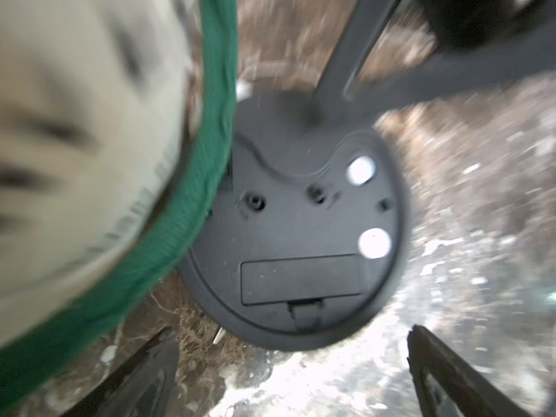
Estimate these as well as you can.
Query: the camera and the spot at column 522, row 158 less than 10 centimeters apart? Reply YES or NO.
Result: NO
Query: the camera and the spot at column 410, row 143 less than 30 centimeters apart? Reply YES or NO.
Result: YES
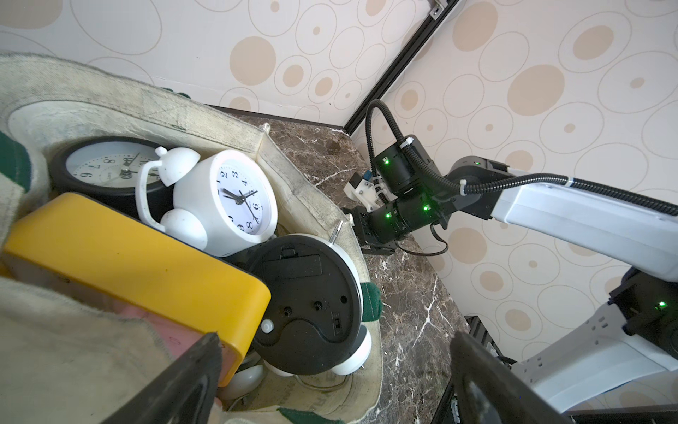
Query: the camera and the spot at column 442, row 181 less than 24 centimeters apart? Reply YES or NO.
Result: NO
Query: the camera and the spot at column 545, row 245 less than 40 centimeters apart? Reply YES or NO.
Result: NO
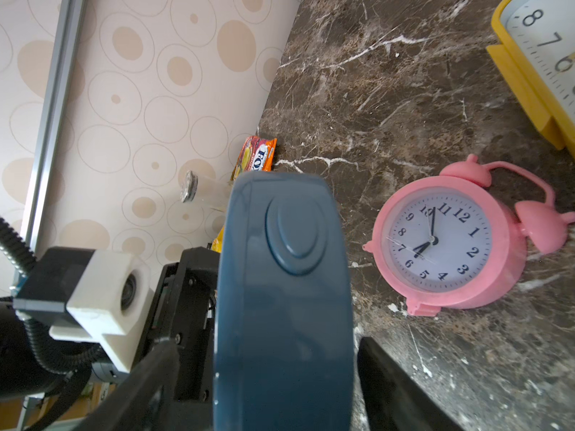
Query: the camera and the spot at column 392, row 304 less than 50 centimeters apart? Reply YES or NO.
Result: YES
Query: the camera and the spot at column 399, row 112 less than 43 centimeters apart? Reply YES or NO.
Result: YES
